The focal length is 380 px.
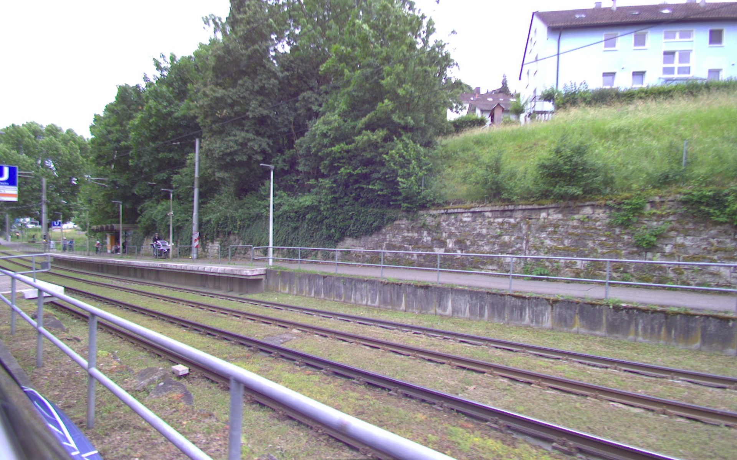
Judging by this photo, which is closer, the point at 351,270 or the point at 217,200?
the point at 351,270

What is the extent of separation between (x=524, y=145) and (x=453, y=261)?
593 cm

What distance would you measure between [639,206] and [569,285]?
266 cm

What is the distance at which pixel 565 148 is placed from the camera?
10.9 metres

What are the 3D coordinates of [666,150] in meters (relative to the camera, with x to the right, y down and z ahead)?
(8.65, -2.17, 10.93)

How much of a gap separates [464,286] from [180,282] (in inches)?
649

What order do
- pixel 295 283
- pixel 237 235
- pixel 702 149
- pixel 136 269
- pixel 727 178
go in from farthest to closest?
pixel 136 269 → pixel 237 235 → pixel 295 283 → pixel 702 149 → pixel 727 178

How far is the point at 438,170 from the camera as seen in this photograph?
1673 centimetres

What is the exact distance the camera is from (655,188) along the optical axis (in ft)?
32.0

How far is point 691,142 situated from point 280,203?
16.5m

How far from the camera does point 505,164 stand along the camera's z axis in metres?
12.6

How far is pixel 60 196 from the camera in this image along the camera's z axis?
6992 centimetres

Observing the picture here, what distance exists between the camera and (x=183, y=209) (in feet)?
91.0

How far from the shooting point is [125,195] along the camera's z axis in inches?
1351

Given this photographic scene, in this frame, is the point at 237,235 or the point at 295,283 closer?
the point at 295,283

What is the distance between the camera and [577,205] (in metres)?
10.9

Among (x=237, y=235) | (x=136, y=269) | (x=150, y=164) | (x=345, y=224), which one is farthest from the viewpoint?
(x=150, y=164)

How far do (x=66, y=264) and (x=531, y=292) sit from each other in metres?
43.8

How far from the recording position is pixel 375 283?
38.7ft

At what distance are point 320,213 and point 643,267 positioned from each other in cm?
1215

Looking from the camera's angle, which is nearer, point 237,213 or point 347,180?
point 347,180

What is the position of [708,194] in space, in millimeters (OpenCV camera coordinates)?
(8088, -768, 8970)

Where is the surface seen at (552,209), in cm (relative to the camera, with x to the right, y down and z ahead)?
(565, -57, 1137)
